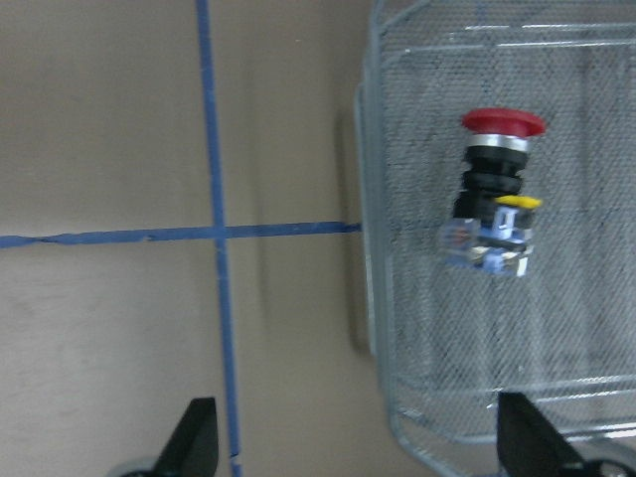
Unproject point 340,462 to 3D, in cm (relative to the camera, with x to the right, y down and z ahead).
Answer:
(1.5, 20.0, 40.4)

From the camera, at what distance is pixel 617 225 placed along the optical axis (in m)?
0.395

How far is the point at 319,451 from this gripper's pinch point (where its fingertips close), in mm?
275

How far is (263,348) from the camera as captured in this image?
1.289 ft

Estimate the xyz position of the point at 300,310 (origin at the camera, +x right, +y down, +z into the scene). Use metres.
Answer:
(-0.020, 0.064, 0.394)

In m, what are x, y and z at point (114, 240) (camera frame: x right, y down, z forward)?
(-0.172, 0.005, 0.378)

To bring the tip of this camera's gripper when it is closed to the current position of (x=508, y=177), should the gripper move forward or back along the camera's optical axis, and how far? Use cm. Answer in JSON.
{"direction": "forward", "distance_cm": 15.4}

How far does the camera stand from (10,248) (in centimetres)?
37.2

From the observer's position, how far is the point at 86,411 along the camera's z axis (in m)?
0.384

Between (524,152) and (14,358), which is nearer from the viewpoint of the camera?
(524,152)

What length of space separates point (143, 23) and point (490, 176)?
29.6cm

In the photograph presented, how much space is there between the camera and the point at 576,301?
15.60 inches

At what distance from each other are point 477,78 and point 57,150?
0.349 metres

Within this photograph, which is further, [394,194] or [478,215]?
[394,194]

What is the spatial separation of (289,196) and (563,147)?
23.6 cm

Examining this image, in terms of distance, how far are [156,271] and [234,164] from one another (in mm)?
110

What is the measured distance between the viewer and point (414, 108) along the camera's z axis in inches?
14.96

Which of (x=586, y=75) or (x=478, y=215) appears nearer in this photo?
(x=478, y=215)

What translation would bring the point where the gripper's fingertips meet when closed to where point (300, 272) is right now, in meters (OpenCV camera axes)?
(-0.031, -0.028, 0.232)

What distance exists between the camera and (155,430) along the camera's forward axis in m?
0.390

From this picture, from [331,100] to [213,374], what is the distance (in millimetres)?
252

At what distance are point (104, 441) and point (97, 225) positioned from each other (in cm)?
18.3

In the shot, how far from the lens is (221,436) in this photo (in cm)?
39.5

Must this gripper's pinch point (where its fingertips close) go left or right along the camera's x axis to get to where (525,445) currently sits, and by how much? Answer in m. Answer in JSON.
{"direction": "right", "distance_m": 0.045}

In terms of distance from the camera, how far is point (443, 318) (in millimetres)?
388
